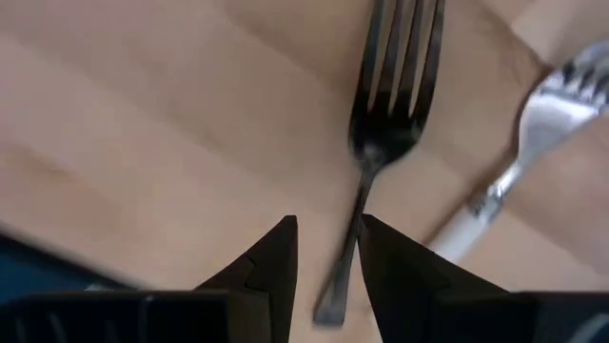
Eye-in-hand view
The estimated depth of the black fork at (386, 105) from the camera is 10.2 centimeters.
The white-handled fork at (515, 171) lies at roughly 11.5 centimeters from the camera.
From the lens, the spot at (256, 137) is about 11.6 centimeters away.
